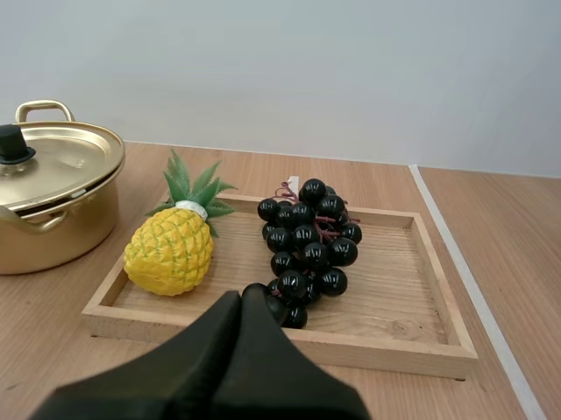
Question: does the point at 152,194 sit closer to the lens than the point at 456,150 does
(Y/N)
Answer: Y

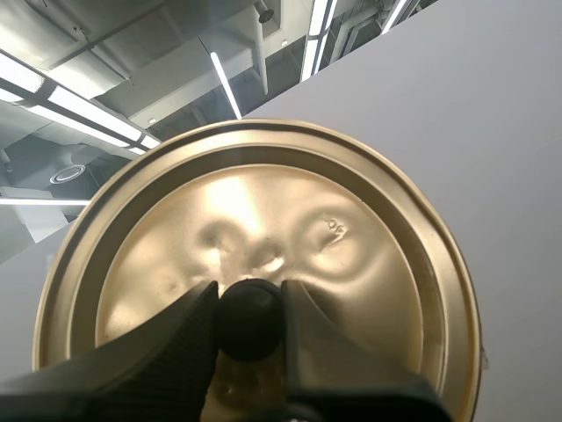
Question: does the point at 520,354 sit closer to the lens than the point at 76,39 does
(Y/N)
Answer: Y

